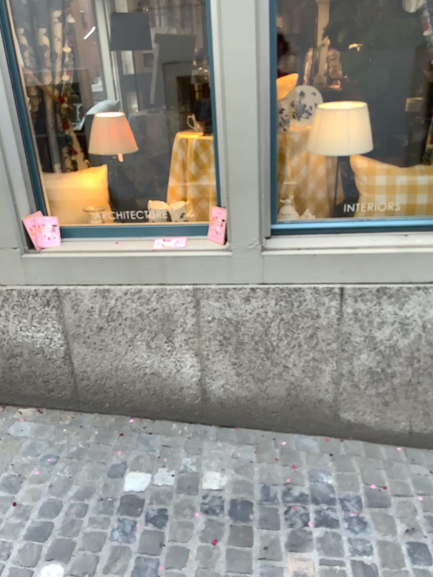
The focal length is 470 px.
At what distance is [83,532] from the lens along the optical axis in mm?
1730

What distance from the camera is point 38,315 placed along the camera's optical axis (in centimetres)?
219

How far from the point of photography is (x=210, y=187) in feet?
7.22

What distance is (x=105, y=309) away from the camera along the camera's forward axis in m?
2.14

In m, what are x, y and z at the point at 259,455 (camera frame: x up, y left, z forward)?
(-0.77, -0.20, 2.11)

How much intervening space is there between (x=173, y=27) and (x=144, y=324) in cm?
220

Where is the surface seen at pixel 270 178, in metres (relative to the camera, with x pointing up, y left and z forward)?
(0.42, -0.22, 1.90)

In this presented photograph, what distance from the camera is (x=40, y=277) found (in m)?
2.12

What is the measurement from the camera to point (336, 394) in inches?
85.1

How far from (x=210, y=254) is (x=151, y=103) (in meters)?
1.84

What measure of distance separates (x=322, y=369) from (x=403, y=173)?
0.93 metres

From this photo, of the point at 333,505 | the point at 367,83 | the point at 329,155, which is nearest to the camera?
the point at 333,505

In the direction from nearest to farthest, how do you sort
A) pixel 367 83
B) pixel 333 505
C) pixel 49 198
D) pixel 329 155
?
1. pixel 333 505
2. pixel 329 155
3. pixel 49 198
4. pixel 367 83

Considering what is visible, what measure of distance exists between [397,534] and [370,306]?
87 cm

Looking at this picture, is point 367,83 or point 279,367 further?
point 367,83

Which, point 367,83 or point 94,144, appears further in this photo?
point 367,83

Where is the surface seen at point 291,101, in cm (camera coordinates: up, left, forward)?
(92, -38, 241)

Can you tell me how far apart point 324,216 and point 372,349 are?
0.64 meters

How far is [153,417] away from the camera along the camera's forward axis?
2.31 meters

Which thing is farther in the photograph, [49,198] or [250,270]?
[49,198]

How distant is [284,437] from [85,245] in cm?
128

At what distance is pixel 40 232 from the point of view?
2.07 m

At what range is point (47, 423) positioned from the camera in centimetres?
225
